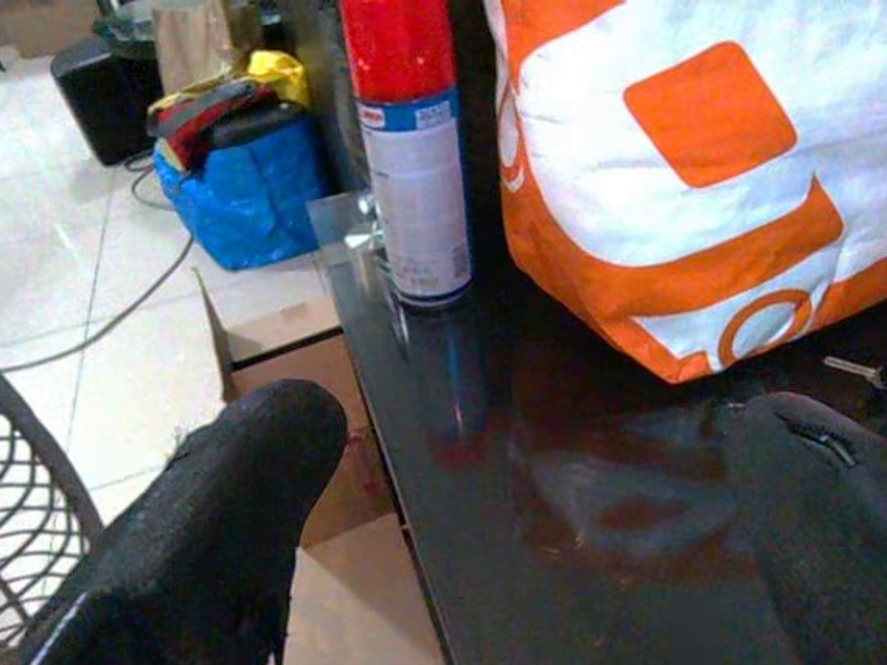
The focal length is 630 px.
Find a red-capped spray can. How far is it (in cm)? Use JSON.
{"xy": [401, 53], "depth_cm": 33.3}
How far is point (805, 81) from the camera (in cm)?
26.7
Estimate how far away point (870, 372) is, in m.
0.369
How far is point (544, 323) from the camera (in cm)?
43.1
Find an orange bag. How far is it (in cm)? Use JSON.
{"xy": [732, 174], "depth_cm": 28.8}
